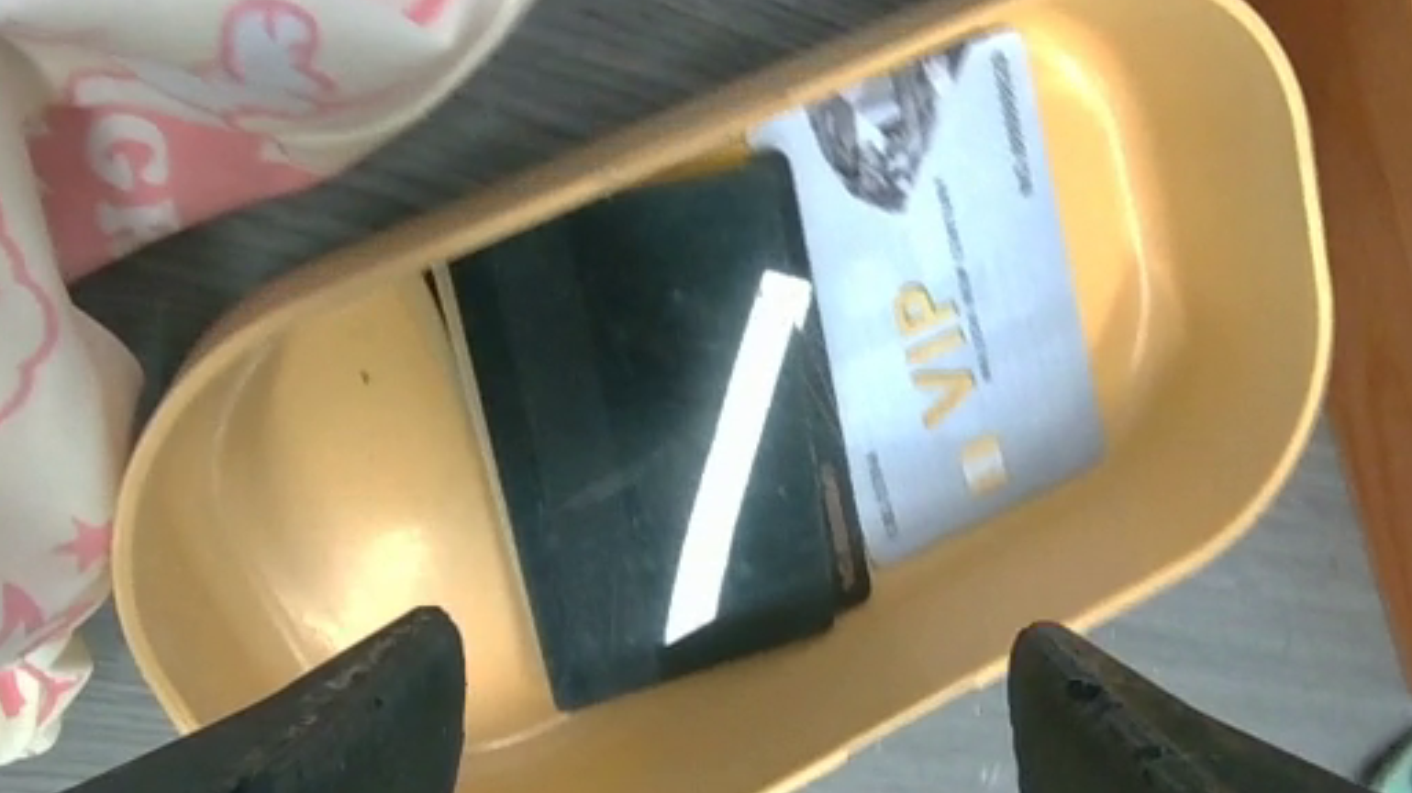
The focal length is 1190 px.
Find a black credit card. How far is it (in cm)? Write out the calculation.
Position in the image: (634, 309)
Opposite edges: (498, 475), (831, 390)
Apparent size = √((831 − 498)² + (475 − 390)²) = 344 px
True size ≈ 5.9 cm
Distance = focal length × true size ÷ apparent size = 1190 × 5.9 ÷ 344 = 20.4 cm
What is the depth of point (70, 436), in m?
0.144
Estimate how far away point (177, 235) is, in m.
0.176
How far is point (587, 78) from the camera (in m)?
0.189
